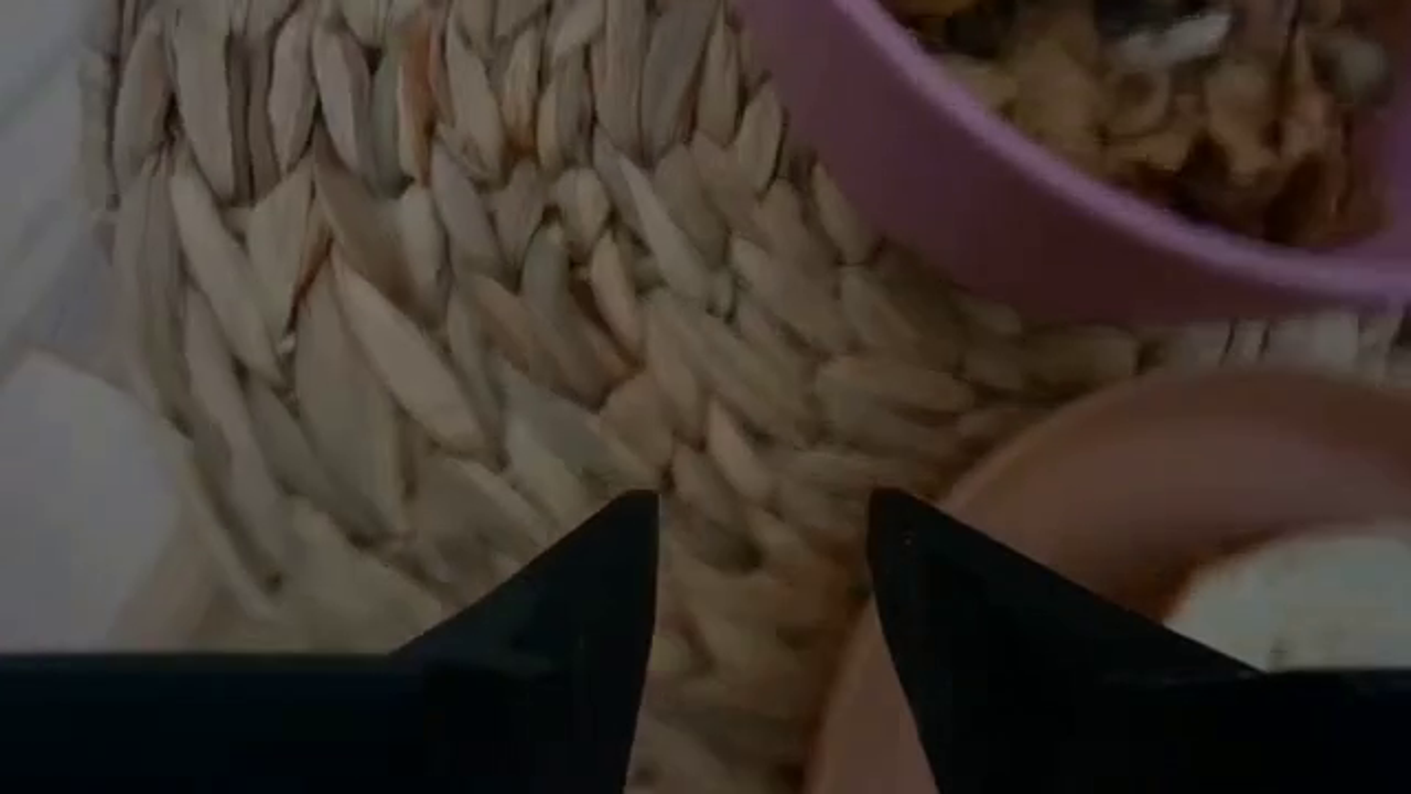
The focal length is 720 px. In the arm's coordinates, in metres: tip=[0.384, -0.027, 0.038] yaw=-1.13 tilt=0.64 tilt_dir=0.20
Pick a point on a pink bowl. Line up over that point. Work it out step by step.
Pink bowl: at (1061, 245)
Spot straight below the gripper: (734, 543)
Offset right in the image ~ 0.031 m
Offset up in the image ~ 0.033 m
Image right, in the arm's axes = (cos(yaw), sin(yaw)) = (cos(-1.13), sin(-1.13)) = (0.427, -0.904)
Image up, in the arm's axes = (-sin(yaw), cos(yaw)) = (0.904, 0.427)
Move = offset right * image right + offset up * image up = 0.031 * (0.427, -0.904) + 0.033 * (0.904, 0.427) = (0.043, -0.014) m
New position = tip + move = (0.384, -0.027) + (0.043, -0.014) = (0.427, -0.041) m
Length of the move = sqrt(0.043**2 + (-0.014)**2) = 0.045 m
Lined up already (within 0.02 m)? 0.045 >= 0.02, so no
